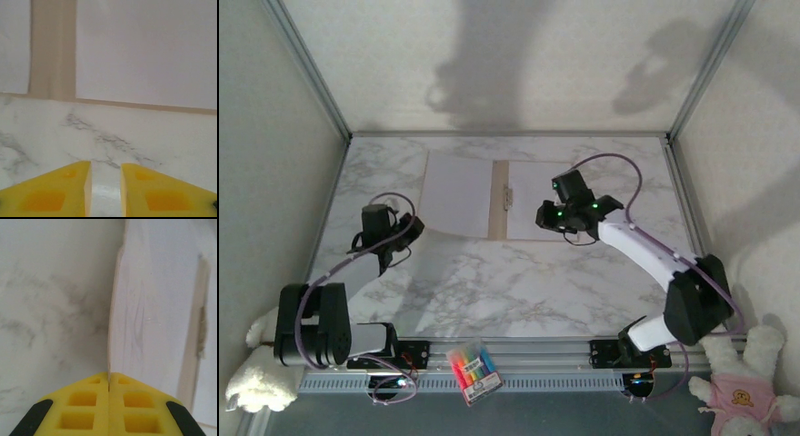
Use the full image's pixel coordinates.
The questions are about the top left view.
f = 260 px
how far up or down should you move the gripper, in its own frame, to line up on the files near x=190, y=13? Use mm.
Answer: About 31 mm up.
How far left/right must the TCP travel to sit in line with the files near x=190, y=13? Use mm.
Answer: I'd say 65 mm right.
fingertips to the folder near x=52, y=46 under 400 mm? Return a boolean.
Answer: True
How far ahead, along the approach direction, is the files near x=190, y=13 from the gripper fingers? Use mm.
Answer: Still 133 mm.
